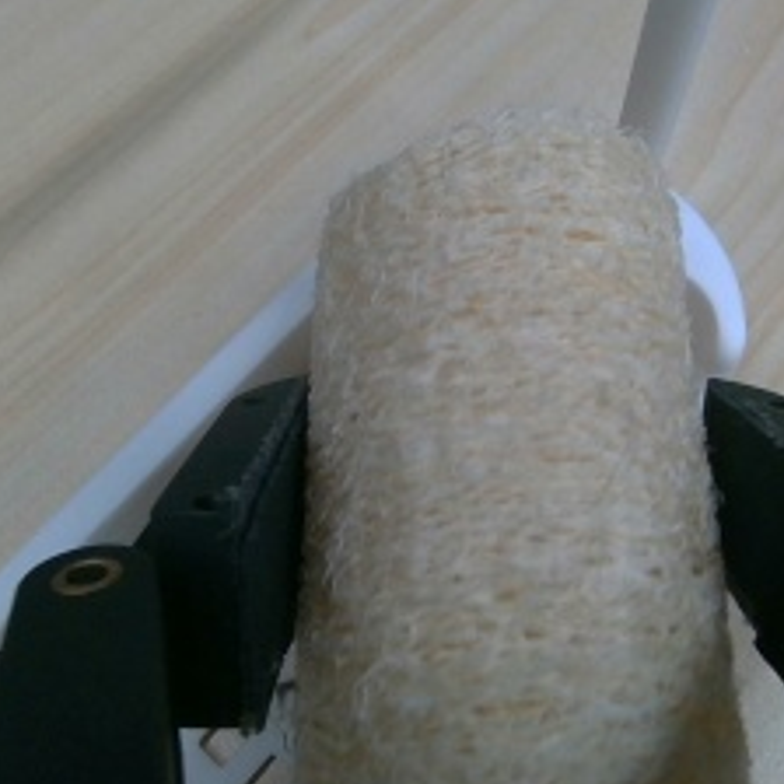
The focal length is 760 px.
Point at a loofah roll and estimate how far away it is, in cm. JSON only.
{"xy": [516, 642], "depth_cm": 6.1}
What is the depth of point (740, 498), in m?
0.08
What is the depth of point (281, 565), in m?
0.07
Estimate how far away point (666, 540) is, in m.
0.07
